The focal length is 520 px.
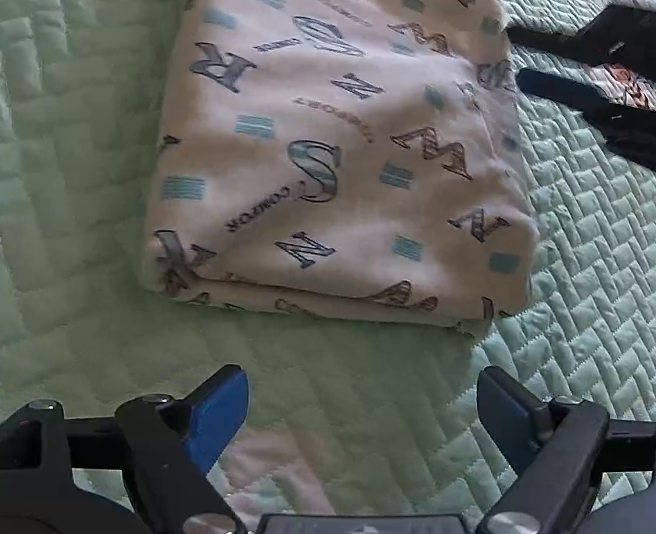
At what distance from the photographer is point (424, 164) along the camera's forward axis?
0.22 meters

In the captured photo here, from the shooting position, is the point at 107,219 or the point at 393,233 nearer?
the point at 107,219

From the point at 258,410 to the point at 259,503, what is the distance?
3.4 centimetres

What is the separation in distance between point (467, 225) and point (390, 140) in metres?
0.05

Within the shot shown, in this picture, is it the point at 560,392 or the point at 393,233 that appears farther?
the point at 560,392

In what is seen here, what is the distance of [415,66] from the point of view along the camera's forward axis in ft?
0.79

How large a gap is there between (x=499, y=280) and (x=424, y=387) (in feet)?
0.18

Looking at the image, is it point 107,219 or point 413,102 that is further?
point 413,102

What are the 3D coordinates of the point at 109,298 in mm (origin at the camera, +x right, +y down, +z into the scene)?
(-77, 11, 173)

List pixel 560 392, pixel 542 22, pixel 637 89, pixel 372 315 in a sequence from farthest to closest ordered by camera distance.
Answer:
1. pixel 637 89
2. pixel 542 22
3. pixel 560 392
4. pixel 372 315

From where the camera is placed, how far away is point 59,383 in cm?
15.5

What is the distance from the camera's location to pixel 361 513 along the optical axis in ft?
0.60

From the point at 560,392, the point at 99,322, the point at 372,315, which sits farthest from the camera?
the point at 560,392

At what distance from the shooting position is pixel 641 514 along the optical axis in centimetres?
5.6

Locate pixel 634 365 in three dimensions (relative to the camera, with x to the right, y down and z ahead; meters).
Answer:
(0.196, 0.065, 0.290)

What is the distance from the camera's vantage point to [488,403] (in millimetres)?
125

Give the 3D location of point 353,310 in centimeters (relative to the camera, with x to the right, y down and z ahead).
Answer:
(1.0, 1.7, 20.3)

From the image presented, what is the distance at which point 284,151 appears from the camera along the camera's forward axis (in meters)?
0.19

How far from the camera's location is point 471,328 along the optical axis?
0.765 feet

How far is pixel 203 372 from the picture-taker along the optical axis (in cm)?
18.0

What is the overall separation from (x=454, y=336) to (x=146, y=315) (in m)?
0.14

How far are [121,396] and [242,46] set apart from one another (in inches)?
5.62

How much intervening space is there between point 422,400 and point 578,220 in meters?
0.18
